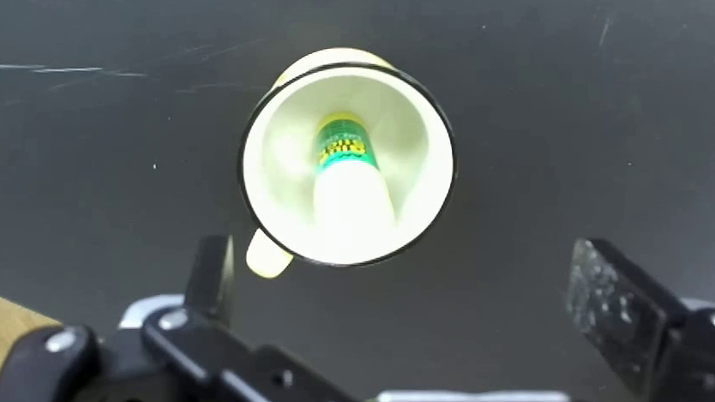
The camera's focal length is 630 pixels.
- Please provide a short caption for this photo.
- Robot gripper above a mug on a dark surface
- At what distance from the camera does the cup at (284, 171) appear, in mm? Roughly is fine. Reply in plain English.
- Its depth is about 297 mm.
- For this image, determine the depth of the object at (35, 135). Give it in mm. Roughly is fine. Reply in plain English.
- The object at (35, 135) sits about 367 mm away.
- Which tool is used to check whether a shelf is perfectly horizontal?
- A spirit level
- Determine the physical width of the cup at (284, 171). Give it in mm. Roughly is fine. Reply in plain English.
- I'd put it at 94 mm.
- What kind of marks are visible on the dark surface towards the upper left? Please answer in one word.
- Scratches
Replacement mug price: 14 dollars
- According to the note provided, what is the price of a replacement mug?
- 14 dollars
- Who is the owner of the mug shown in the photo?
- The photo cannot tell.
